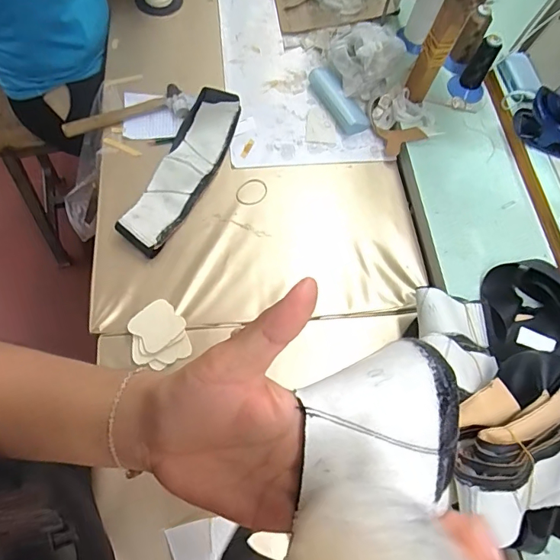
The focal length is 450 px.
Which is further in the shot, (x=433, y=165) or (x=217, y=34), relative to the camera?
(x=217, y=34)

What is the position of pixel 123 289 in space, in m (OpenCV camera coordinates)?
(-0.241, 0.015, 0.687)

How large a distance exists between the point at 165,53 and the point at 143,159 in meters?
0.23

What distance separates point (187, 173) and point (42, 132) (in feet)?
1.59

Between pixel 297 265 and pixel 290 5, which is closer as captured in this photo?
pixel 297 265

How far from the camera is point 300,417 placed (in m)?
0.21

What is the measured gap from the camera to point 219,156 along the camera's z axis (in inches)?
31.42

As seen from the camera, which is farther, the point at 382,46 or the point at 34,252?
the point at 34,252

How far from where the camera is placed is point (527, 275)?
0.69 metres

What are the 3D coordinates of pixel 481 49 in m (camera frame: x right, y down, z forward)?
(0.355, -0.405, 0.788)

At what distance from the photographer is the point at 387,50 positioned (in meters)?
0.81

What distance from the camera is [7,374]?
28.3 cm

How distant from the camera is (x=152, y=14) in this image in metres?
0.93

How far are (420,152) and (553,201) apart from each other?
234 millimetres

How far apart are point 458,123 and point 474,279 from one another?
31.9 cm

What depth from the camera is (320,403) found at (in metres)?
0.21

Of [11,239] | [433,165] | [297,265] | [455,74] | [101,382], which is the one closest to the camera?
[101,382]

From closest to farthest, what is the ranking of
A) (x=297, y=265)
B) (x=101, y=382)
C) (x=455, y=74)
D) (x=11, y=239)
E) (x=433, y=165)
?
(x=101, y=382) → (x=297, y=265) → (x=433, y=165) → (x=455, y=74) → (x=11, y=239)

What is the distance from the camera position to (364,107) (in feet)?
2.82

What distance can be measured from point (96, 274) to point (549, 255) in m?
0.72

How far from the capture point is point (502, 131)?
825mm

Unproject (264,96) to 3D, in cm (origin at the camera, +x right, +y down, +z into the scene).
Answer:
(-3.0, -35.3, 86.0)

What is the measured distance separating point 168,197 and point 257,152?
182 mm
